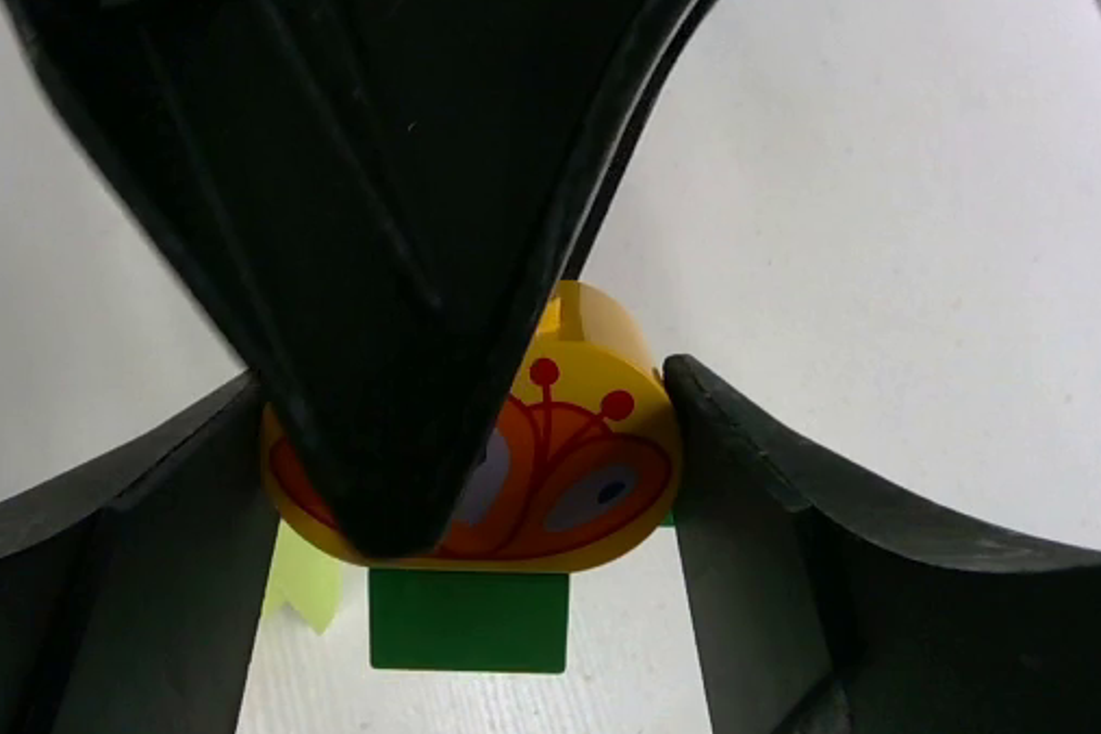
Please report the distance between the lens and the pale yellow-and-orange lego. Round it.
Approximately 0.13 m
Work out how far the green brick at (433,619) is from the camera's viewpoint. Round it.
Approximately 0.14 m
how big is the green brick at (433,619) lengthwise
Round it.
Approximately 0.03 m
